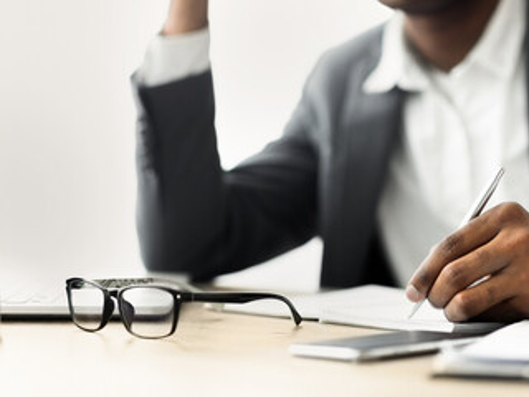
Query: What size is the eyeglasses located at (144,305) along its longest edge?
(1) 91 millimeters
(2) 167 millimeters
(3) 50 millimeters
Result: 2
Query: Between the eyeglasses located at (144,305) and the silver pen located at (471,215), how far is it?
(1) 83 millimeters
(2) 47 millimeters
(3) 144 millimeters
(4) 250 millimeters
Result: 4
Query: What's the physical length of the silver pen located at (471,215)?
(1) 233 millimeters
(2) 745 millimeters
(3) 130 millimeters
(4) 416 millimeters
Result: 3
